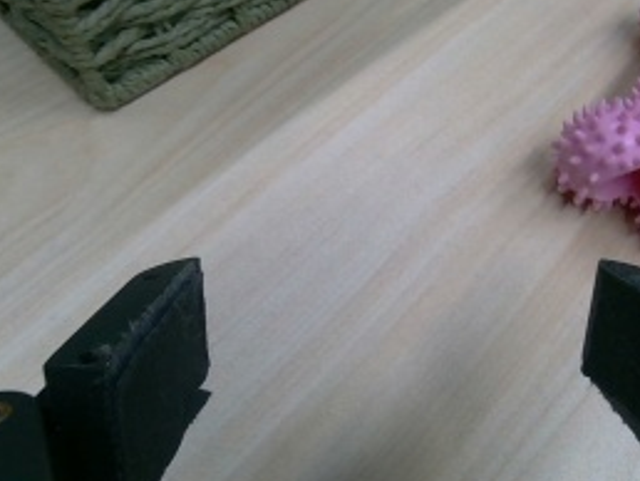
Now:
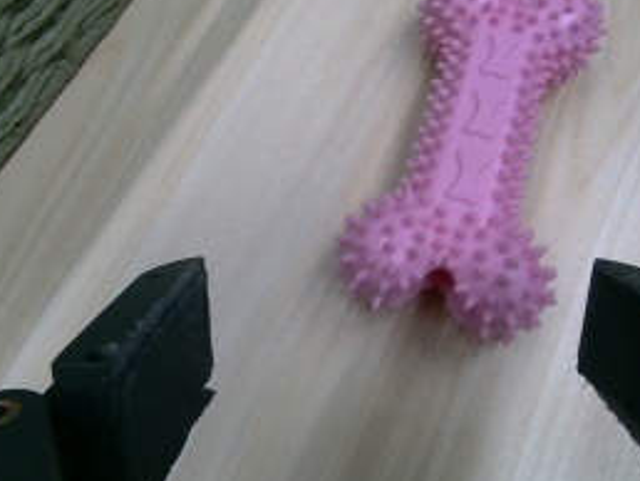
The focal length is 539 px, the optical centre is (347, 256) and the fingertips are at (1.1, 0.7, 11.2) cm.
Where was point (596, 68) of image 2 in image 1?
out of view
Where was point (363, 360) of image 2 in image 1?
[549, 247]
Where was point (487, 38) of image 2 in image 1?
out of view
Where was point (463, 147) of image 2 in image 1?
out of view
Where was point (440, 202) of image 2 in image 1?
out of view
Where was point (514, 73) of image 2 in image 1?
out of view
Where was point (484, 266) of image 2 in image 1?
out of view
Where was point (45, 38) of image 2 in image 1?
out of view
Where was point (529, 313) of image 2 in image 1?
out of view
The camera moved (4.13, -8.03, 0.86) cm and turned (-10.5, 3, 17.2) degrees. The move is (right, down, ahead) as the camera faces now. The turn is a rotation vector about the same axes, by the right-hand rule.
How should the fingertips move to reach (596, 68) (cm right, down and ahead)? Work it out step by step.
In image 1: out of view, so can't triangulate
Depth ≈ 18.5 cm
Right of the camera = (x − centre x) × depth / focal length = (596 − 347) × 18.5 / 539 = 8.5 cm
Down from the camera = (y − centre y) × depth / focal length = (68 − 256) × 18.5 / 539 = -6.5 cm
From the fingertips = (right, down, depth) − fingertips = (8.5, -6.5, 18.5) − (1.1, 0.7, 11.2) = (7.4, -7.2, 7.3) cm
Between the fingers? no
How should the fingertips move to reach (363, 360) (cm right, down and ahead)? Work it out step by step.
In image 1: (549, 247)
Lens distortion: small
Corrected for the turn = (549, 247) rotated by (10.5, -3, -17.2) degrees = (497, 93)
Parallax in y = 93 − 360 = -267 px
Pixels from centre = 93 − 256 = -163 px
Depth = (focal length × move down − pixels from centre × move ahead) / parallax = (539 × (-8.03) − (-163) × 0.86) / (-267) = (-4328.17 − (-140.18)) / (-267) = -4187.99 / (-267) = 15.7 cm
Right of the camera = (x − centre x) × depth / focal length = (363 − 347) × 15.7 / 539 = 0.5 cm
Down from the camera = (y − centre y) × depth / focal length = (360 − 256) × 15.7 / 539 = 3.0 cm
From the fingertips = (right, down, depth) − fingertips = (0.5, 3.0, 15.7) − (1.1, 0.7, 11.2) = (-0.6, 2.3, 4.5) cm
Between the fingers? no
